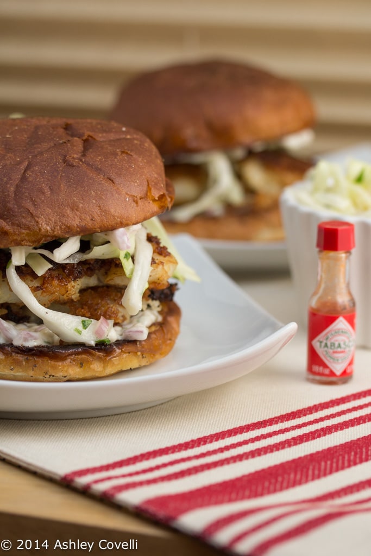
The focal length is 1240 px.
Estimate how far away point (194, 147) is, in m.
0.55
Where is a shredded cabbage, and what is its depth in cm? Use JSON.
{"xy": [214, 187], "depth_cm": 55.3}
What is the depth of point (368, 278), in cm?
44.1
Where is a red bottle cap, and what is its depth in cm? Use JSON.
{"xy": [335, 235], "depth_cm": 40.1}
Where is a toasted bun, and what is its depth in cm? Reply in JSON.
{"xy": [212, 107], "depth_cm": 56.1}
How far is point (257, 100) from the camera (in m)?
0.56
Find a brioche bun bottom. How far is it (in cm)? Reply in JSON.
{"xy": [233, 226], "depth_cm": 53.9}
